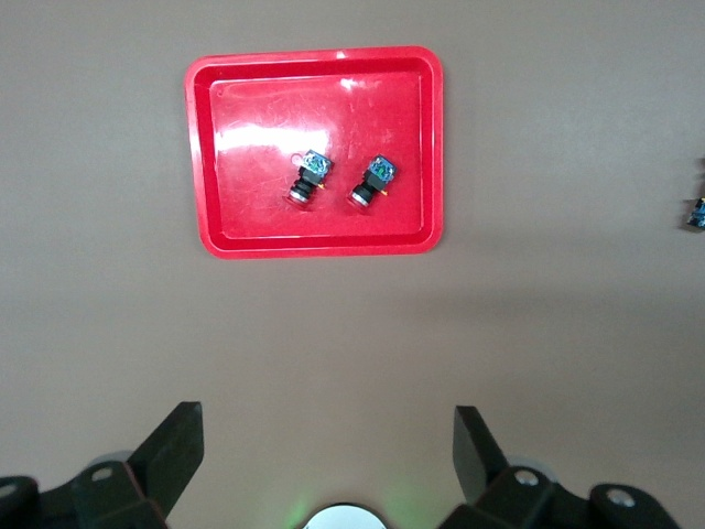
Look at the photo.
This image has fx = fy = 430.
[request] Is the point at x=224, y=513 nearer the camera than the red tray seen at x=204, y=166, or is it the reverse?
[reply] The red tray seen at x=204, y=166, I think.
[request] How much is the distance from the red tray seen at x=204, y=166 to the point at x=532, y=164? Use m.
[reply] I'd say 0.449m.
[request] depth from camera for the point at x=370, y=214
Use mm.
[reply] 603mm, roughly.
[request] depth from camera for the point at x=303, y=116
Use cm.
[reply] It's about 57.9cm away.
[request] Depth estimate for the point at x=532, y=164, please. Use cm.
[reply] It's about 58.6cm away.
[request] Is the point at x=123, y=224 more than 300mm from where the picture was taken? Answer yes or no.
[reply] Yes
